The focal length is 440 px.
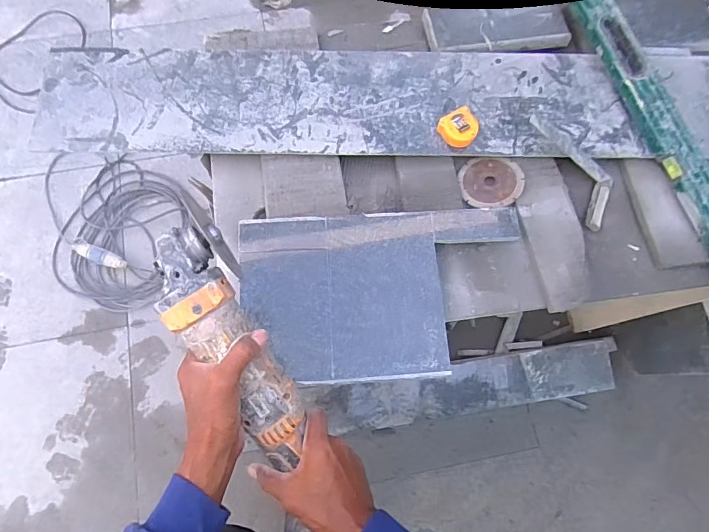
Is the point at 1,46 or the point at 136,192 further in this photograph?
the point at 1,46

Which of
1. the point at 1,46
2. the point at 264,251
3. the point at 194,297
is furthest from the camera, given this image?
the point at 1,46

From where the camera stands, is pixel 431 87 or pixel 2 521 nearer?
pixel 431 87

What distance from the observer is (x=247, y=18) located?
1.75m

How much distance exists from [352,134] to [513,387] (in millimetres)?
969

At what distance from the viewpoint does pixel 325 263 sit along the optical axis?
2.162 ft

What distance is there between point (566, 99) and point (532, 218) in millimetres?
232

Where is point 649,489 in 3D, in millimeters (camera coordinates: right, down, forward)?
(894, 679, 1367)

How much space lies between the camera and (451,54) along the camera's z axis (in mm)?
792

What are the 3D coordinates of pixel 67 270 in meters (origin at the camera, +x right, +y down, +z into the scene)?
(-0.947, 0.015, 1.400)

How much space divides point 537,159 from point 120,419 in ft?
4.39

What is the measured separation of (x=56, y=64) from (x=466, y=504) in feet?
4.73

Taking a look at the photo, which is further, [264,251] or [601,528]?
[601,528]

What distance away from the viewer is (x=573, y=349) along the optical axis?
1.34 meters

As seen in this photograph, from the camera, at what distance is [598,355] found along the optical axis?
1360mm

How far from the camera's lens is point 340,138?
727 millimetres

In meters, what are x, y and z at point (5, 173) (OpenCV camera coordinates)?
(-1.255, -0.331, 1.518)

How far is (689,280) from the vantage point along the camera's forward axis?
2.390ft

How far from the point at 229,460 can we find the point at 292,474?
0.07 m

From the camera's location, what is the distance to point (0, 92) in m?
1.61

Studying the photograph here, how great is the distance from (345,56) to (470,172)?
0.30 m

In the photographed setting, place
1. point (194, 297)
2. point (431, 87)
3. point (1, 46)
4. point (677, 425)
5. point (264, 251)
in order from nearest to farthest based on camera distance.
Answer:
point (194, 297)
point (264, 251)
point (431, 87)
point (677, 425)
point (1, 46)

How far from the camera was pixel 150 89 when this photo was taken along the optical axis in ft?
2.42
